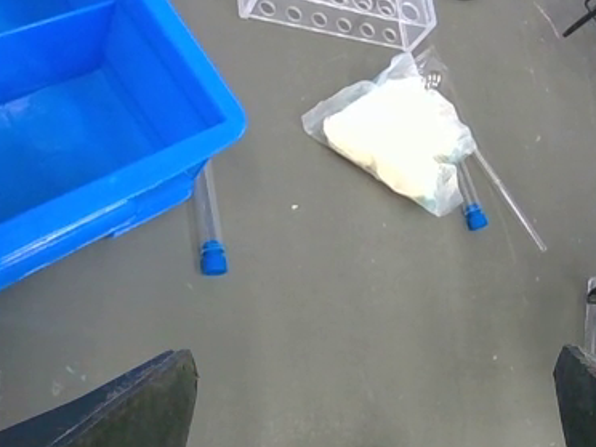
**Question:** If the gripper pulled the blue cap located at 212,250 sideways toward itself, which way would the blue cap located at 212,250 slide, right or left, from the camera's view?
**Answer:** right

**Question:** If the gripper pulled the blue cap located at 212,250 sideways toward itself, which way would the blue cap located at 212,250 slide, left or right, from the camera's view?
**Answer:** right

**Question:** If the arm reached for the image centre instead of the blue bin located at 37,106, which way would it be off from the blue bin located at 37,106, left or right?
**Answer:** right

